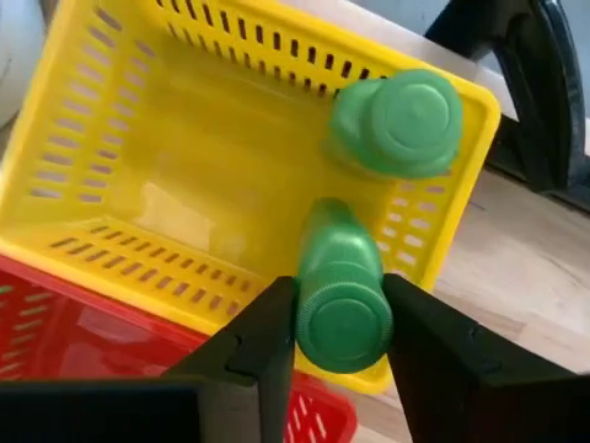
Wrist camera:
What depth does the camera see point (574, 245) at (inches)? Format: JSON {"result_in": 7.6}
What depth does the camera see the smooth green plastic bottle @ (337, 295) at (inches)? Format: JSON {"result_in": 3.3}
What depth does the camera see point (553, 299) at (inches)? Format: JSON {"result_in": 7.7}
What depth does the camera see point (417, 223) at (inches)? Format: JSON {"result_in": 6.3}
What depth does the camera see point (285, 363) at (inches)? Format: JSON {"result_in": 3.2}
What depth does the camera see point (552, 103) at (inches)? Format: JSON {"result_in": 5.9}
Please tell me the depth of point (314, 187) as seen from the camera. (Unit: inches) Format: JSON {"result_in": 7.6}
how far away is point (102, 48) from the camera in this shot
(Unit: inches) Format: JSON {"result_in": 6.0}
